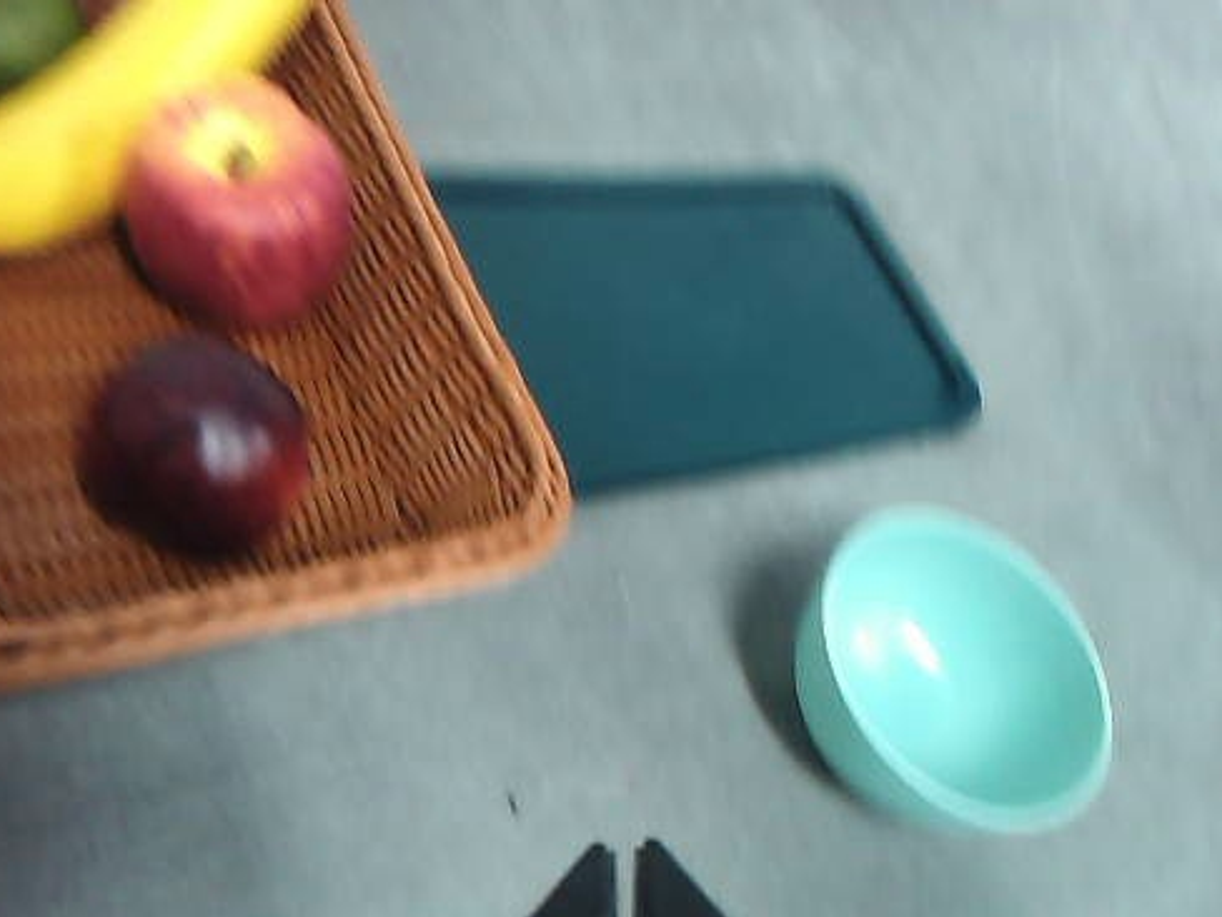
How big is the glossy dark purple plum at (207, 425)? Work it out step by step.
True size ≈ 5.9 cm
Edges: (150, 540), (243, 354)
Size in the image = √((243 − 150)² + (540 − 354)²) = 208 px
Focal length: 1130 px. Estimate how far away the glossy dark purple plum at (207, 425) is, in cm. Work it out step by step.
Depth = focal length × true size / size in the image = 1130 × 5.9 / 208 = 32.1 cm
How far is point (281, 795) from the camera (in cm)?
33.8
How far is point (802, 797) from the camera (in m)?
0.413
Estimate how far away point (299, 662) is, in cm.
35.9
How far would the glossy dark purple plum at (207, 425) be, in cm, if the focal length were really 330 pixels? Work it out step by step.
Depth = focal length × true size / size in the image = 330 × 5.9 / 208 = 9.4 cm
